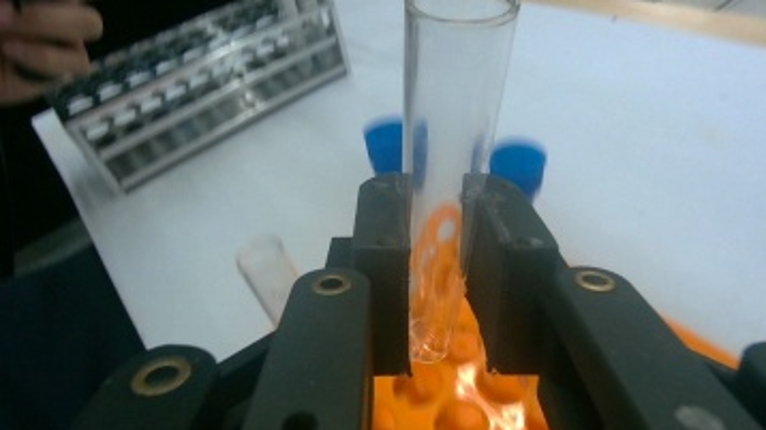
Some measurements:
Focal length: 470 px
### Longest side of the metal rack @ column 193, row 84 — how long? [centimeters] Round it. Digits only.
24

